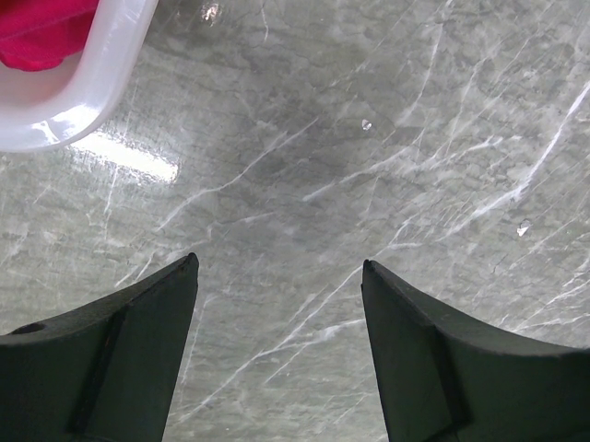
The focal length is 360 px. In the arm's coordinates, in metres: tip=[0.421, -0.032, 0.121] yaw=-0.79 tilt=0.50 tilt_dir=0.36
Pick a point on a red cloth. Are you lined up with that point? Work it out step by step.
Red cloth: at (38, 39)
Going straight down, the gripper lands at: (251, 185)
Gap right in the image: about -0.075 m
Gap up in the image: about 0.084 m
Image right, in the arm's axes = (cos(yaw), sin(yaw)) = (cos(-0.79), sin(-0.79)) = (0.704, -0.710)
Image up, in the arm's axes = (-sin(yaw), cos(yaw)) = (0.710, 0.704)
Move = gap right * image right + gap up * image up = -0.075 * (0.704, -0.710) + 0.084 * (0.710, 0.704) = (0.007, 0.112) m
Goal = tip + move = (0.421, -0.032) + (0.007, 0.112) = (0.428, 0.080) m
Distance to move = sqrt(0.007^2 + 0.112^2) = 0.112 m
Lined up (within 0.02 m)? 0.112 >= 0.02, so no
